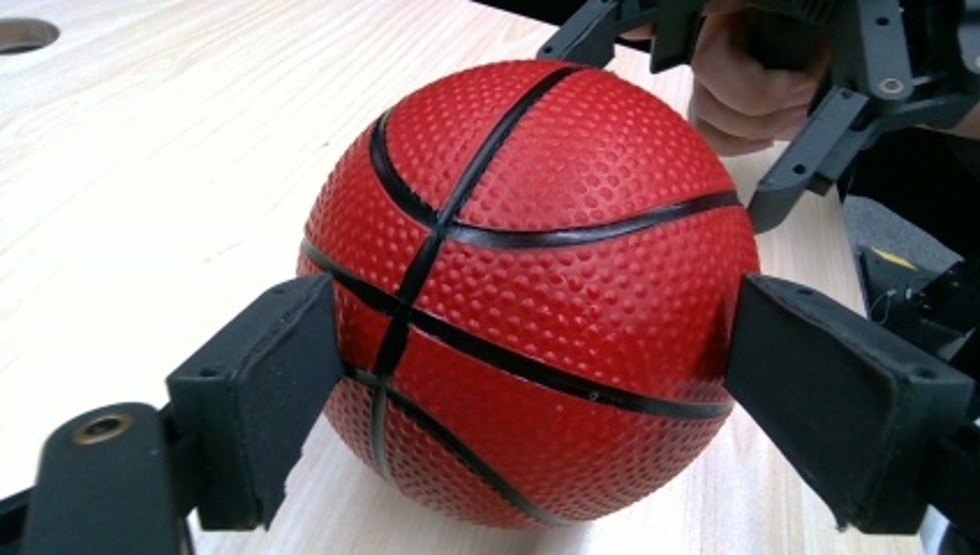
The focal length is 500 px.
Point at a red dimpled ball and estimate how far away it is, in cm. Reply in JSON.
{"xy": [528, 230], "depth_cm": 8.3}
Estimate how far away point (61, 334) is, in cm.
18.6
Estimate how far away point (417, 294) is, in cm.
8.5
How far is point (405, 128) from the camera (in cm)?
9.7
